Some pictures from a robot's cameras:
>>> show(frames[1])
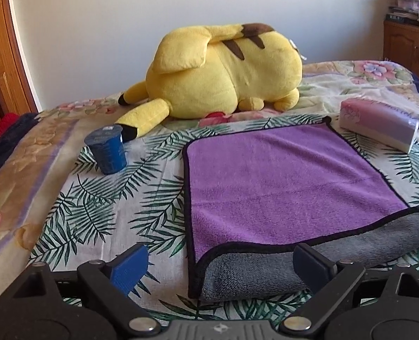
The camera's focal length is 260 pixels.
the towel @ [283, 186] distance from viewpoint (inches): 13
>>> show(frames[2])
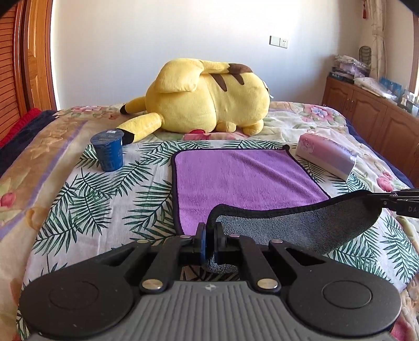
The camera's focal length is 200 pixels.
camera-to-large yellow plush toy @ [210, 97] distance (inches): 20
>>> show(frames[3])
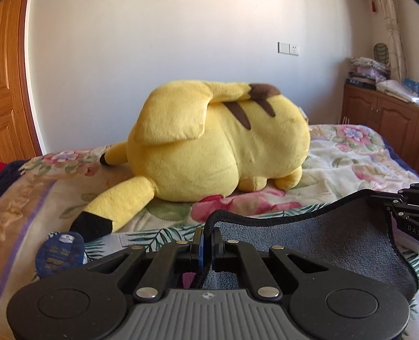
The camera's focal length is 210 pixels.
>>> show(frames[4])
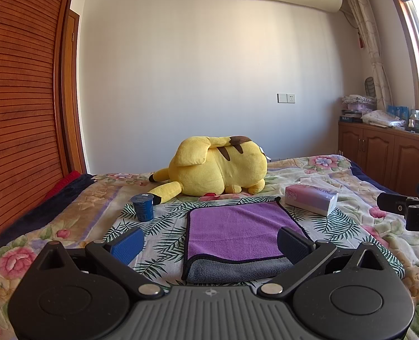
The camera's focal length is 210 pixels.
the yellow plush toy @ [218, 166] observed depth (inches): 30
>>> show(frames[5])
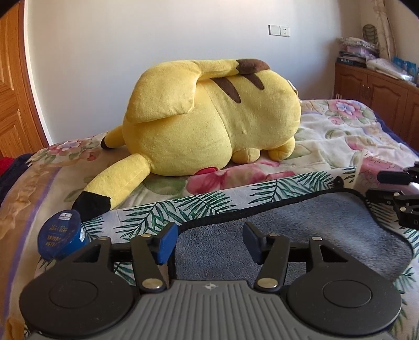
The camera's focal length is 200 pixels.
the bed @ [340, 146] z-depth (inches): 17
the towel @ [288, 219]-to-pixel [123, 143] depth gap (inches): 9
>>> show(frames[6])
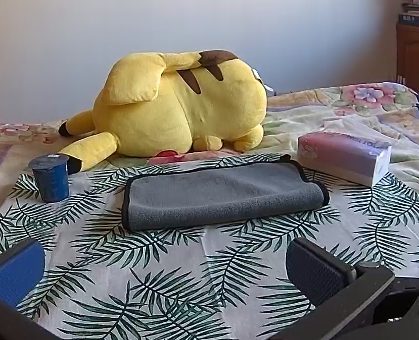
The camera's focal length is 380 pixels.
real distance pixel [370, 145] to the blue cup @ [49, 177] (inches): 21
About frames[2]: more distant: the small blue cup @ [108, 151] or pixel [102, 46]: pixel [102, 46]
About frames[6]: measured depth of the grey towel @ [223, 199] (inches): 22
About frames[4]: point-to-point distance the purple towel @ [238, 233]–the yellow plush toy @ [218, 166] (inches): 13
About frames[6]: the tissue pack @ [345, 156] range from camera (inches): 24
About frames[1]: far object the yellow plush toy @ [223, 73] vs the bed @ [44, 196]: yellow plush toy
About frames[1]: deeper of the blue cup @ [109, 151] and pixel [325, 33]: pixel [325, 33]
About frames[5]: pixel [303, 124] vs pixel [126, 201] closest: pixel [126, 201]
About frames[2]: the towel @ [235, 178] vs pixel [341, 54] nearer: towel @ [235, 178]
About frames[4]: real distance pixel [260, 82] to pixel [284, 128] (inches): 18
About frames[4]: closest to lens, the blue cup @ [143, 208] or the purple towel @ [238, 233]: purple towel
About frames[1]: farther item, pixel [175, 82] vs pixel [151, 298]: pixel [175, 82]
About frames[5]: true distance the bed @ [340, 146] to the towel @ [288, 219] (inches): 14
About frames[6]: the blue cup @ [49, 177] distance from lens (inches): 22
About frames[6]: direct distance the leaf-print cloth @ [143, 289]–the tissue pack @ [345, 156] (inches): 16
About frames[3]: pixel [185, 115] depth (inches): 12
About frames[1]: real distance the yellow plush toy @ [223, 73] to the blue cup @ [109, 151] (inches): 12
